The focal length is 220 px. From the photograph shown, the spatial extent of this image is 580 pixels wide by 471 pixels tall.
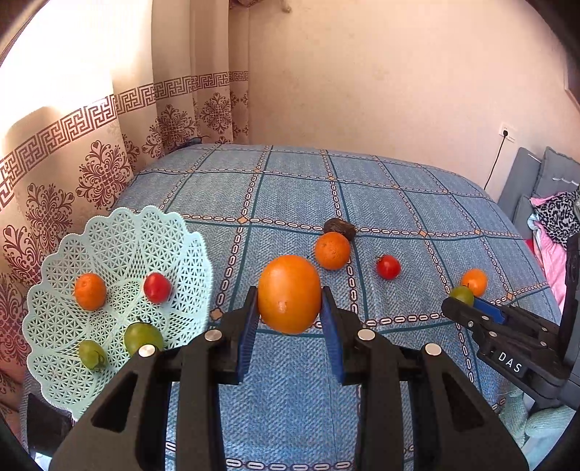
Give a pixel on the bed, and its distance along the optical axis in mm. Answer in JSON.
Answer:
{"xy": [298, 203], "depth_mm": 310}

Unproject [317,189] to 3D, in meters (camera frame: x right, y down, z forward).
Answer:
(0.042, -0.071, 0.339)

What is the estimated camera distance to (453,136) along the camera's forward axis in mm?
884

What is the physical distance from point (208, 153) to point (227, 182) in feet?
0.529

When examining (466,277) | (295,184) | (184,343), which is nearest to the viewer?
(184,343)

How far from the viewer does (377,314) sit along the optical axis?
193 mm

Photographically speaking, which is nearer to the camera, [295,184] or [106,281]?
[106,281]

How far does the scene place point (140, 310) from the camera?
16.9cm

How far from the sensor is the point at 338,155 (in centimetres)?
46.3

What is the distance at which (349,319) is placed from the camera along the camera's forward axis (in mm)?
90

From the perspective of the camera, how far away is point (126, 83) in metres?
0.276

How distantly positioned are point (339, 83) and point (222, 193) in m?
0.880

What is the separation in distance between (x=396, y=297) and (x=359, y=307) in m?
0.045

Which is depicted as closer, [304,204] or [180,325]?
[180,325]

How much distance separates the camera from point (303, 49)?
0.740 m

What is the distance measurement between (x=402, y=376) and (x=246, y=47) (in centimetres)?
113.4

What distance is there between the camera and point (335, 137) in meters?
1.011

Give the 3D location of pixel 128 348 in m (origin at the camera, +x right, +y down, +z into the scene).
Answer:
(-0.121, 0.084, 0.120)
